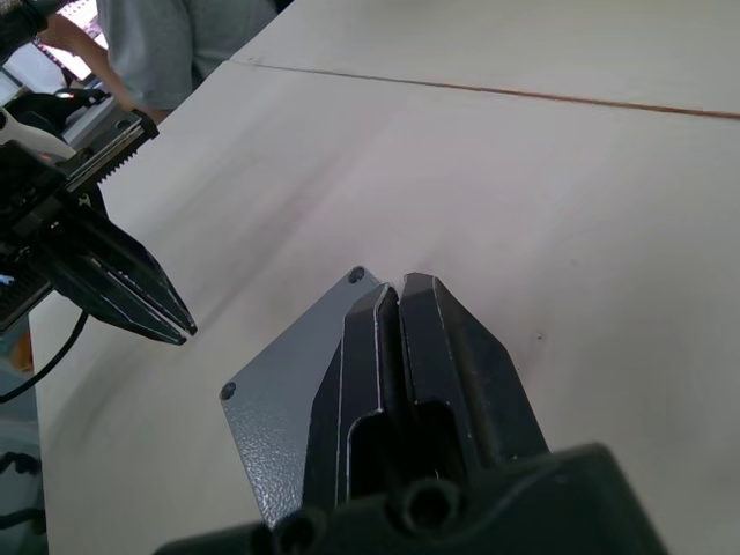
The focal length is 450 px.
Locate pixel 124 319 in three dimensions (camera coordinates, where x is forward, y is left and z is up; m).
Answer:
(0.153, 0.083, -0.015)

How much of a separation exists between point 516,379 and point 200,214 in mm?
310

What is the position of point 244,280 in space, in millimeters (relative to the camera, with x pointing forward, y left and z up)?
(262, 72, -4)

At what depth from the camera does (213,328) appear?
24.5cm

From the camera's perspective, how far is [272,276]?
0.256 m

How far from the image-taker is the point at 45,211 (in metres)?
0.173

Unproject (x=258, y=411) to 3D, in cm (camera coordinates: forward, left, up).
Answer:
(14.3, 3.5, -4.3)

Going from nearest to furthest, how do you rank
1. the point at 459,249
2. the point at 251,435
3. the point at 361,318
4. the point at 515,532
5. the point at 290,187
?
1. the point at 515,532
2. the point at 361,318
3. the point at 251,435
4. the point at 459,249
5. the point at 290,187

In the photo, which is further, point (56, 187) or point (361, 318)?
point (56, 187)

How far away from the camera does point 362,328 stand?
77mm

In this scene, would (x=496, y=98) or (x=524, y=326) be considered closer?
(x=524, y=326)

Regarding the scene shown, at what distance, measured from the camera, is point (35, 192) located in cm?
17.3

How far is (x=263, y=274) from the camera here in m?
0.260

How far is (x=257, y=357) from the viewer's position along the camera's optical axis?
16.1 cm

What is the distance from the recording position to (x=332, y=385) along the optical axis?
72 millimetres

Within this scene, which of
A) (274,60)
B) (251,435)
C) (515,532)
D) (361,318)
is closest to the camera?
(515,532)

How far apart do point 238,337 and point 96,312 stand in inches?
3.28

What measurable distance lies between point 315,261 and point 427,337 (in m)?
0.189

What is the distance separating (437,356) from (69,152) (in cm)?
21.4

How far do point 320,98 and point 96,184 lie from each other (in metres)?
0.247

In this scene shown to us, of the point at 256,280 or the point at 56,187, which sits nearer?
the point at 56,187

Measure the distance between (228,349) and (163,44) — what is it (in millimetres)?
835

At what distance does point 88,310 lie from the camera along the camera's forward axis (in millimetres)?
162
